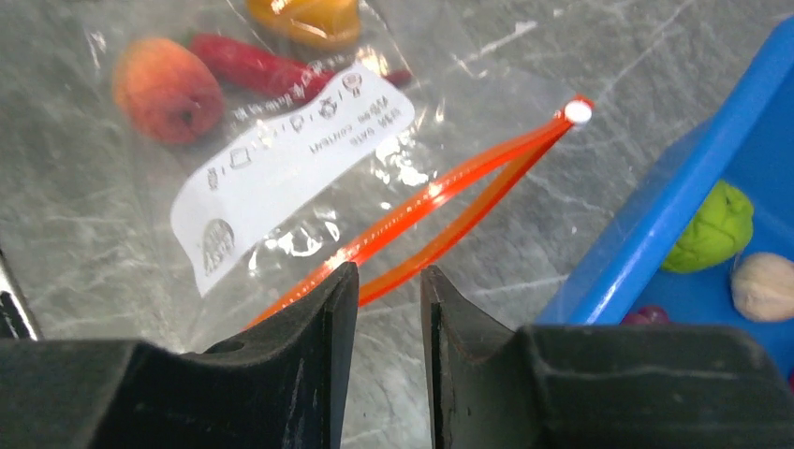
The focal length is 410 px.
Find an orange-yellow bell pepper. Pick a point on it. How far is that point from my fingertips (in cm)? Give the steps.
Where the fingertips would meet: pixel (388, 273), depth ≈ 14.9 cm
Orange-yellow bell pepper: pixel (318, 22), depth ≈ 27.9 cm
Ahead = object depth - fingertip depth = 27.9 - 14.9 = 13.0 cm
Right of the fingertips ≈ -5.3 cm
Down from the fingertips ≈ -15.6 cm
Straight-line distance = √(ahead² + right² + down²) = √(13.0² + (-5.3)² + (-15.6)²) = 21.0 cm
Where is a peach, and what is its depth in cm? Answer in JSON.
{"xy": [167, 89], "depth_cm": 24.8}
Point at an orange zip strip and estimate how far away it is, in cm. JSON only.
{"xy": [520, 152], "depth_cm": 21.0}
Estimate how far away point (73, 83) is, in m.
0.29
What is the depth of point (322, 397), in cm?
8.7
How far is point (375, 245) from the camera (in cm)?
17.6
